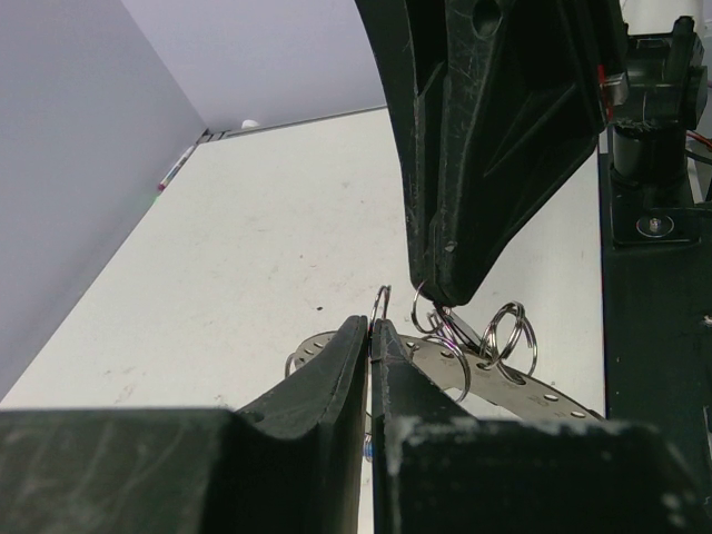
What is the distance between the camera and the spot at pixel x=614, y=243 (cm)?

Roughly 42.8 centimeters

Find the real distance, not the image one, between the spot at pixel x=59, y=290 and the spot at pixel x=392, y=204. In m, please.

Roughly 0.532 meters

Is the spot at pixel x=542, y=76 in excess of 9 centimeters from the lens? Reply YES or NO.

YES

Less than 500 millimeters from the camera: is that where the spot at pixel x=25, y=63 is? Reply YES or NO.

NO

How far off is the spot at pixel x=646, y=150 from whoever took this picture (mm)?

Roughly 418 millimeters

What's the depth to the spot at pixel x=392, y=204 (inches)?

Roughly 23.8 inches

